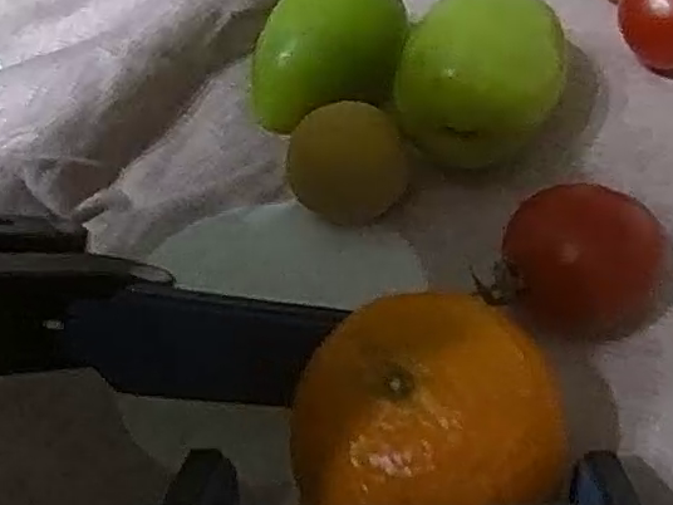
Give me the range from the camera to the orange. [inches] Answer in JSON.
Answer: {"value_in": 4.1}
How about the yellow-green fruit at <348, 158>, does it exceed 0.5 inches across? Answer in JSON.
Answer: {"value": true}
